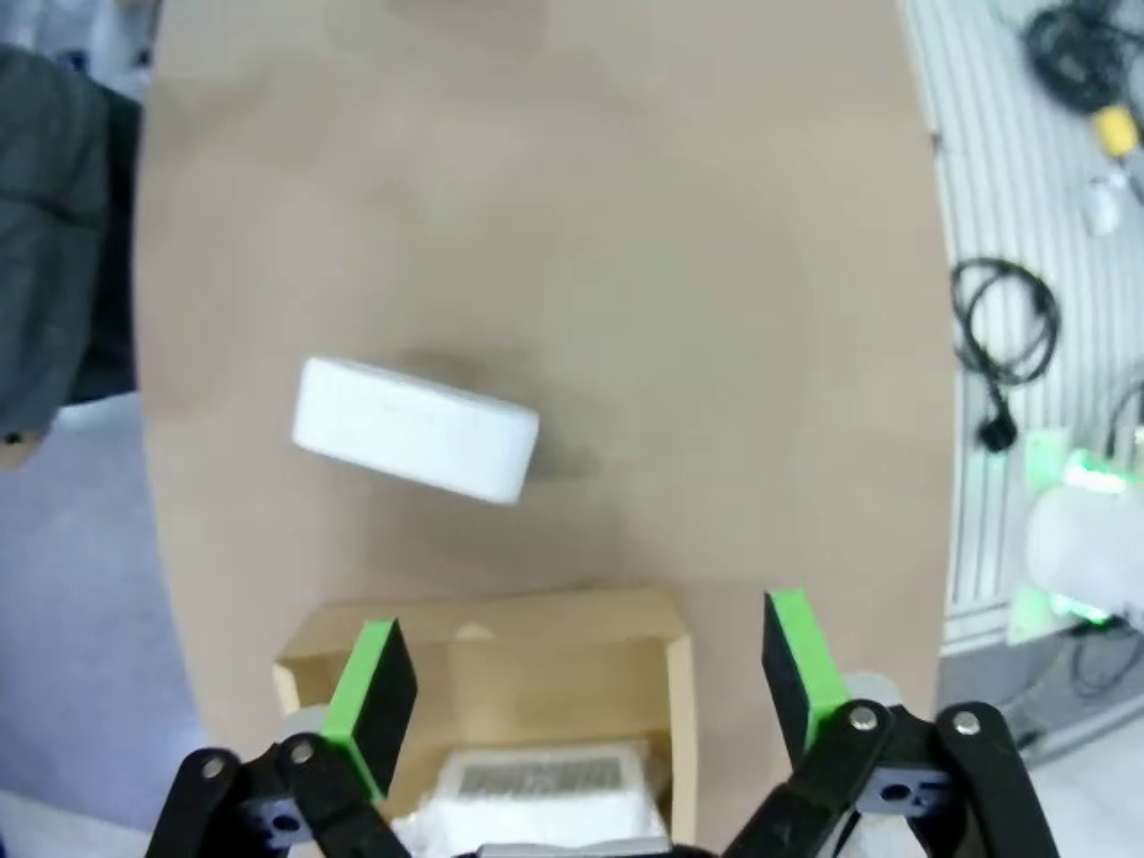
To pick up the white block seen at [462, 442], how wide is it across in cm? Roughly is fine. Answer: 5 centimetres
Need the white block seen at [462, 442]'s length. [cm] Roughly is fine. Answer: 13 centimetres
For my depth test, please say which of the white block seen at [462, 442] and the cardboard box seen at [555, 669] is the farther object. Answer: the cardboard box
Estimate, in the real 3D scene, the distance from the white block seen at [462, 442] to the cardboard box seen at [555, 669]. [cm] Roughly is fine. Answer: 19 centimetres
